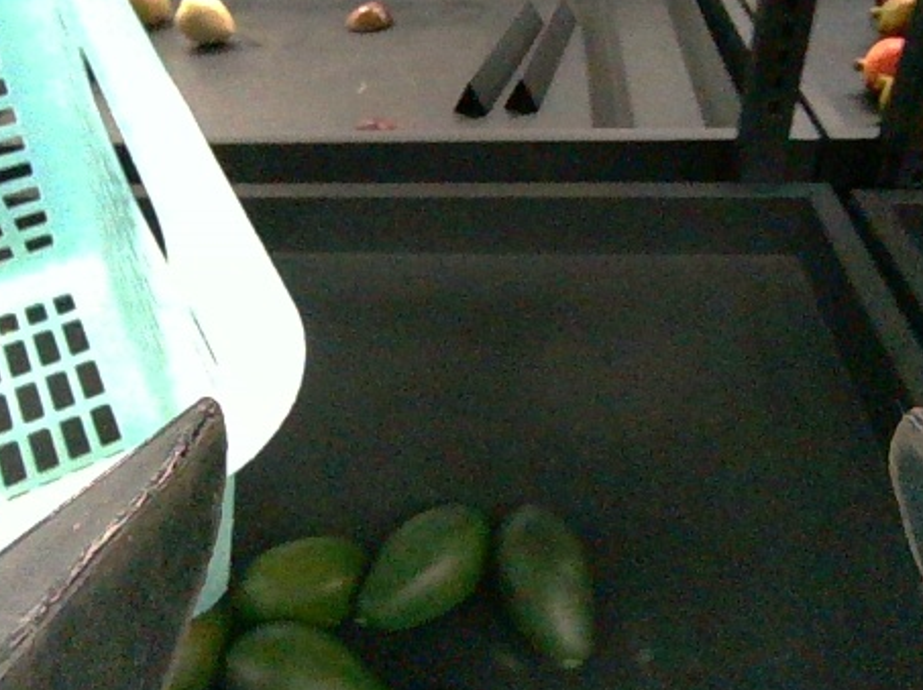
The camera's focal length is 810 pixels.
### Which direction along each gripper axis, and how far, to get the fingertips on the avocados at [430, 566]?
You'd move 4.5 centimeters to the left, 32.9 centimeters down and 24.3 centimeters forward.

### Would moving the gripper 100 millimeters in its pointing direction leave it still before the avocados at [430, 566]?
yes

